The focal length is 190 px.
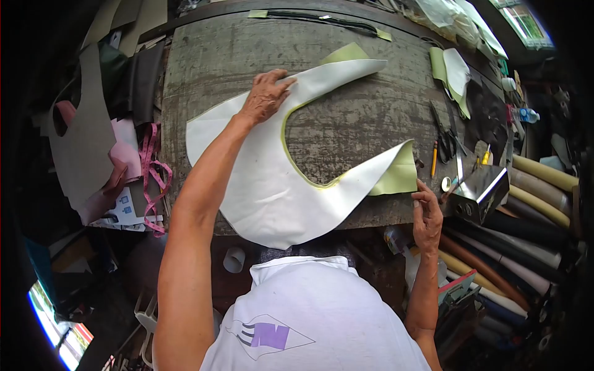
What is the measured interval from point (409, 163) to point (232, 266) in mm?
1245

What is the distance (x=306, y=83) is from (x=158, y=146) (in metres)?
0.436

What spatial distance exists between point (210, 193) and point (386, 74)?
21.09 inches

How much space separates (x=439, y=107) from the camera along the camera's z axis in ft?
1.534

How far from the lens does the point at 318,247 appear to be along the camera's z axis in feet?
2.037

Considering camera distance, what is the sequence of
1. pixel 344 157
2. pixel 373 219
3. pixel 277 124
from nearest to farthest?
pixel 277 124 → pixel 344 157 → pixel 373 219

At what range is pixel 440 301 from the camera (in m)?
0.835

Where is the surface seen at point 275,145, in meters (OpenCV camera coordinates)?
(-0.069, -0.119, 0.447)

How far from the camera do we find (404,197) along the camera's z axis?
1.750 ft

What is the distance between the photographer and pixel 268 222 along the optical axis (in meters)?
0.499

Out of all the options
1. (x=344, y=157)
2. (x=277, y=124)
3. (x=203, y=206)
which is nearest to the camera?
(x=203, y=206)

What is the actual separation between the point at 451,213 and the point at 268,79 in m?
0.761

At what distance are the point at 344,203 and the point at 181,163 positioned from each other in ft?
1.456

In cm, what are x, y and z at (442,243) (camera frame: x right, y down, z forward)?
(133.9, 46.9, 143.6)

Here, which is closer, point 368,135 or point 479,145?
point 368,135

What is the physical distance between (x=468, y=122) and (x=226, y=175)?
79.2 cm

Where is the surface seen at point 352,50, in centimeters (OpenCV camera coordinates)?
(13.0, -38.1, 38.1)

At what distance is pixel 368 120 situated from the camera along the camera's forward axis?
462mm

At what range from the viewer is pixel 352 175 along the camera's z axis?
0.470 m

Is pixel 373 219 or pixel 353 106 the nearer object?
pixel 353 106

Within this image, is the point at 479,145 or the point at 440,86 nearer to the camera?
the point at 440,86

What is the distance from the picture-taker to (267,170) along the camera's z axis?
461 millimetres

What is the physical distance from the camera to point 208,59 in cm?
35.9
